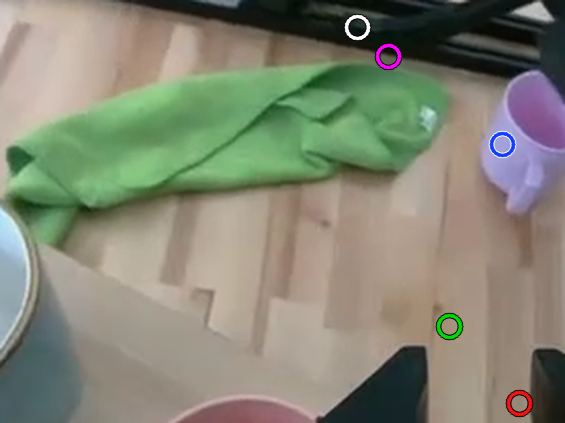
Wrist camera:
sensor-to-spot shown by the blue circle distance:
21.9 in.
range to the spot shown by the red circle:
19.5 in.
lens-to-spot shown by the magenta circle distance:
26.6 in.
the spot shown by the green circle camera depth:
20.8 in.
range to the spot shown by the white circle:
26.2 in.
